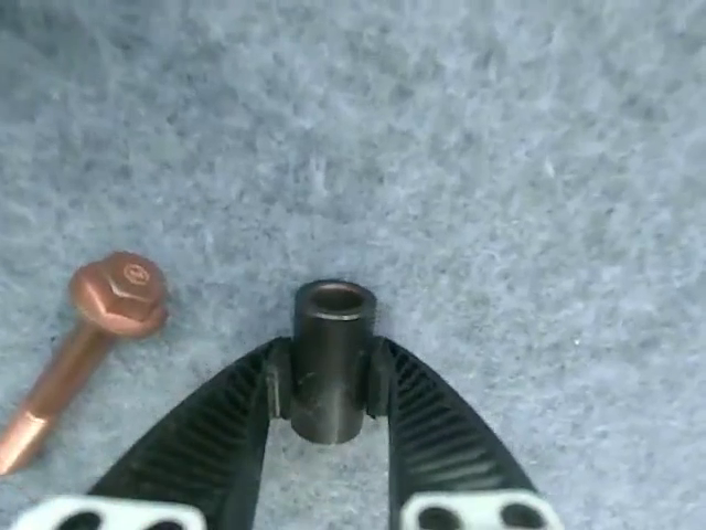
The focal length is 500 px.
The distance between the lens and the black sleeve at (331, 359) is 11 cm.
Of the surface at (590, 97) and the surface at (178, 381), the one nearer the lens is the surface at (590, 97).
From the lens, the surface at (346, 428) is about 12 cm away.
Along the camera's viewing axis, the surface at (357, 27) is 9 cm out.
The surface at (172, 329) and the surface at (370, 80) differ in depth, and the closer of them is the surface at (370, 80).
